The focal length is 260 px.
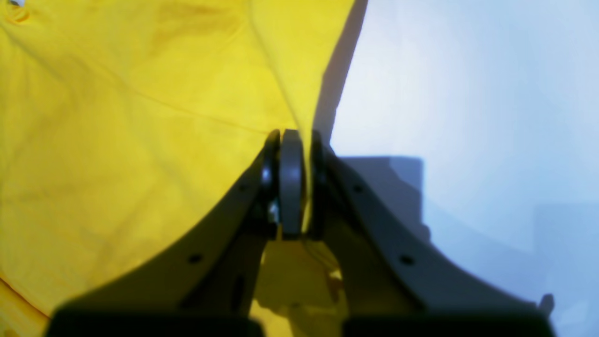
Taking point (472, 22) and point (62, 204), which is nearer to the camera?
point (472, 22)

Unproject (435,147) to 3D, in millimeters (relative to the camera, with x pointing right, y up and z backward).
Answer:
(61, 10, -116)

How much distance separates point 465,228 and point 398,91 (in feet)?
0.231

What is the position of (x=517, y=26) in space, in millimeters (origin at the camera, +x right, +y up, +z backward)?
(86, 56, -101)

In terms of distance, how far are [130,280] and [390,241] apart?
5.8 cm

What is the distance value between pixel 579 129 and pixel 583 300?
0.249ft

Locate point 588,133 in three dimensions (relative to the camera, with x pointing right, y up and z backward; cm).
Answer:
(11.4, 1.4, -10.0)

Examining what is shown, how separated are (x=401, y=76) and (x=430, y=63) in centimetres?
1.3

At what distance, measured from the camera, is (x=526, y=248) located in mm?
113

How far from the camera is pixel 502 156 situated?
0.109m

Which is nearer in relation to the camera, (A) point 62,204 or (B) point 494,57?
(B) point 494,57

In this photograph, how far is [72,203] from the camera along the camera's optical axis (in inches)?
6.12

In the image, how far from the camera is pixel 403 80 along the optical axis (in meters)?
0.114

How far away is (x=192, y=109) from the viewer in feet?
0.431

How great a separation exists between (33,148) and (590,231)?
28.4cm

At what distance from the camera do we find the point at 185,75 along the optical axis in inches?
5.15

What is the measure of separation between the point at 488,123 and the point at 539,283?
77 millimetres

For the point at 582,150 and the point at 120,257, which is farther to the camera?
the point at 120,257

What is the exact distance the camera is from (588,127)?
0.099 metres

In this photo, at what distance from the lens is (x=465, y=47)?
0.106 metres

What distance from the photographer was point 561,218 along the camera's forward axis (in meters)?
0.107
